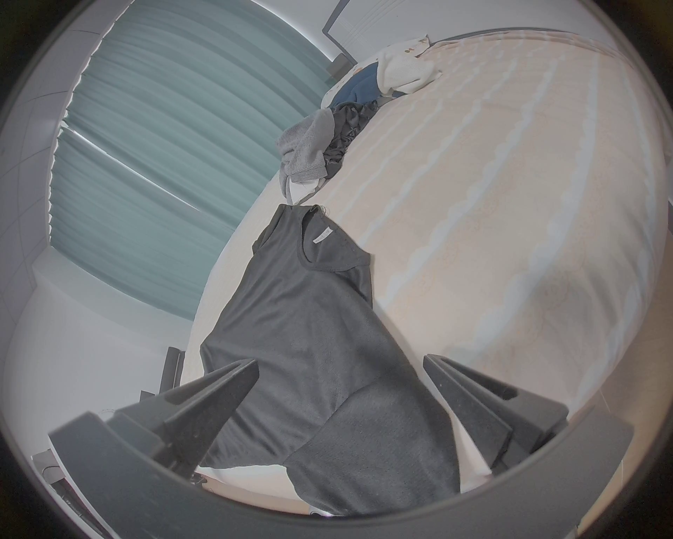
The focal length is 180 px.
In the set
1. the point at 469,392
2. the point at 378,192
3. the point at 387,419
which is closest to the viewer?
the point at 469,392

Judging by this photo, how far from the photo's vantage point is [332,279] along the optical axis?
20.2 cm

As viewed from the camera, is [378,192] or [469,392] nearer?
[469,392]

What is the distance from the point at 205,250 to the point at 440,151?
207.4 centimetres

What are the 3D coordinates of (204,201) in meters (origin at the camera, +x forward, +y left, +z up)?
(1.344, 1.175, 0.604)

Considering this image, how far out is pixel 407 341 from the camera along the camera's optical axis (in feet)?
0.412

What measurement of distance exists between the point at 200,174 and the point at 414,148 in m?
1.705

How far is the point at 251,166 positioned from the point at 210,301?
114.3 cm

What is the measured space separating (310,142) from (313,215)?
17.1 cm

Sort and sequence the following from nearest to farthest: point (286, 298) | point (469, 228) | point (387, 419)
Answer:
point (387, 419), point (469, 228), point (286, 298)

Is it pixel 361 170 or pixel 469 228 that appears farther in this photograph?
pixel 361 170

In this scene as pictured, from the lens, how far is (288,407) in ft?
0.544

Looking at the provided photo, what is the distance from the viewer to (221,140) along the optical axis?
1098 millimetres

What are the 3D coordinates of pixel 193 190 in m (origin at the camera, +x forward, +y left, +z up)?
(1.250, 1.239, 0.683)

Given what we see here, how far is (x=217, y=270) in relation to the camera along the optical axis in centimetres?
109.4

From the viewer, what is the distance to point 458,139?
16.4 cm

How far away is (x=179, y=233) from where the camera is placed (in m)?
1.433

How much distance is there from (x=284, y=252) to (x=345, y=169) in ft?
0.673

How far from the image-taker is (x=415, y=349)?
119 mm

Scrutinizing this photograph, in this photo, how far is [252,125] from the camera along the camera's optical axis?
1119 mm

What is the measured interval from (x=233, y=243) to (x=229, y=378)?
1178 millimetres

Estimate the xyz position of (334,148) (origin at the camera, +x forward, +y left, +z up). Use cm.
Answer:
(37.8, 0.2, 28.2)

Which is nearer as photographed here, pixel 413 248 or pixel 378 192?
pixel 413 248
